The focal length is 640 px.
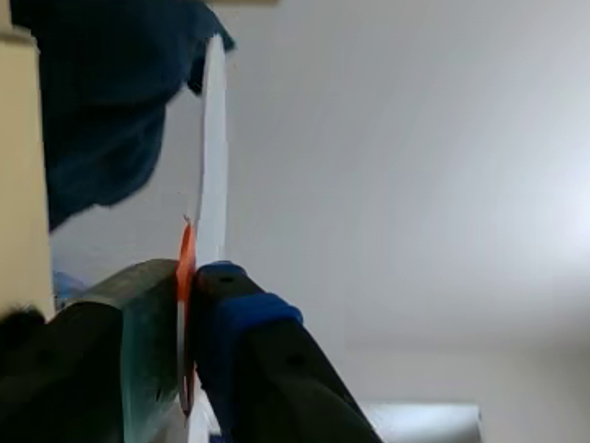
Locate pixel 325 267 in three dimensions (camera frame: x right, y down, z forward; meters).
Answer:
(0.087, 0.140, 1.907)

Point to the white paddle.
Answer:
(212, 157)

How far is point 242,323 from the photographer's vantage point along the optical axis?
98 millimetres

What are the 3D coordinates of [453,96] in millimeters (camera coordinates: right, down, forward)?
(317, -248, 1325)

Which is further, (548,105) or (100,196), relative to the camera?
(548,105)

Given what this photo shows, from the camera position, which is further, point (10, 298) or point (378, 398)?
point (378, 398)

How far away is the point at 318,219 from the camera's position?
66.81 inches

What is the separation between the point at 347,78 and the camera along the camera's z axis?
4.223 ft

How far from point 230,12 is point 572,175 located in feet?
2.904

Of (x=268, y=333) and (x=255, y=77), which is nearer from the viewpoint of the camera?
(x=268, y=333)

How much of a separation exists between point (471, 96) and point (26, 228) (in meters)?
1.238

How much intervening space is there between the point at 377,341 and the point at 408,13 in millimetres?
1431

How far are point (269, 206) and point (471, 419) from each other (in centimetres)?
129.4

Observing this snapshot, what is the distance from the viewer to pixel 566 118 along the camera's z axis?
1373 millimetres

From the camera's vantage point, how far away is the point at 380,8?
1152 mm

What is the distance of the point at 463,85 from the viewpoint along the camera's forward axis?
4.265 feet

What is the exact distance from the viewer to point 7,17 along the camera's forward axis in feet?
1.423

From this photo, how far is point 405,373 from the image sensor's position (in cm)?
242.6
